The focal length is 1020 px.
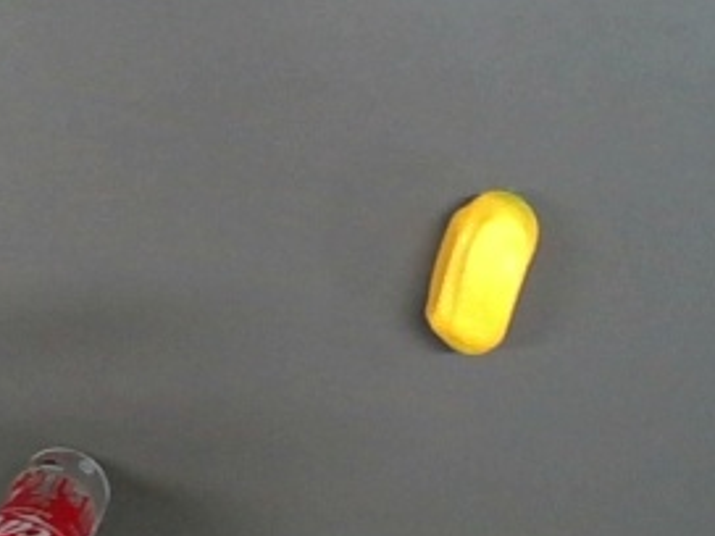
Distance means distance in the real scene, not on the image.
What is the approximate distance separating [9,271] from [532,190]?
280 mm

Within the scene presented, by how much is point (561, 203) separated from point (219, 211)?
17.7 cm

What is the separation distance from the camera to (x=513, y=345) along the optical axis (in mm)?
555

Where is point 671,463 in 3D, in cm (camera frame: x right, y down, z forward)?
(16.9, 10.7, 57.5)

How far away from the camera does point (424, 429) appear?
22.19 inches

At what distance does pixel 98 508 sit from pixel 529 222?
0.28m

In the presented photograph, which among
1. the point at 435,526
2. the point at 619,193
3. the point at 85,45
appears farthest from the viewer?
the point at 435,526

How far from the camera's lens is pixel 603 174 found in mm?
537

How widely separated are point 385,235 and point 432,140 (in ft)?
0.18

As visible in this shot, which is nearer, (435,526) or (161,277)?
(161,277)

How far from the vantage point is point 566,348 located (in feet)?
1.83

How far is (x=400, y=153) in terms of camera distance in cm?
52.9

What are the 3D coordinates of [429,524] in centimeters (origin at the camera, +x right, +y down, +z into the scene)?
(3.9, 14.4, 57.7)

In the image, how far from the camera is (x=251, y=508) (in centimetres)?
56.9

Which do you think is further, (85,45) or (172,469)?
(172,469)

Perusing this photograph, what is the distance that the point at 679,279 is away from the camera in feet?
1.81

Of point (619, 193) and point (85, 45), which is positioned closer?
point (85, 45)

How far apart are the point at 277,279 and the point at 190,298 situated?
0.157ft

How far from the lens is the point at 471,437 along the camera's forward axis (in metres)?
0.57

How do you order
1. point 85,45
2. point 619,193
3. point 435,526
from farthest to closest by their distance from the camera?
1. point 435,526
2. point 619,193
3. point 85,45

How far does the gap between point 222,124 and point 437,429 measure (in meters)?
0.20

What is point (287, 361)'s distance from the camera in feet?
1.81

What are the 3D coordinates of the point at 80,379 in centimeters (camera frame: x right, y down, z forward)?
(-15.4, 6.2, 54.7)
